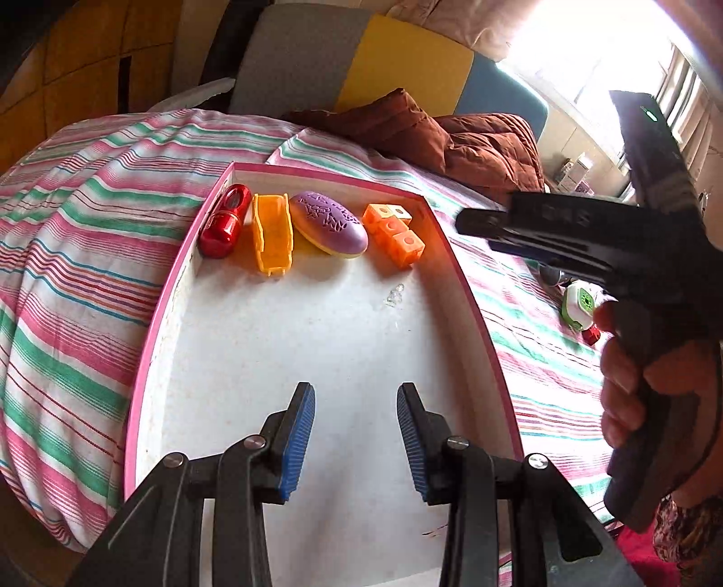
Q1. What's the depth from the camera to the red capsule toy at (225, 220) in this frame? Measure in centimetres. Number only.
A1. 16.0

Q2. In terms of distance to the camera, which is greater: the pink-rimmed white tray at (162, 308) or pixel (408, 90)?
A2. pixel (408, 90)

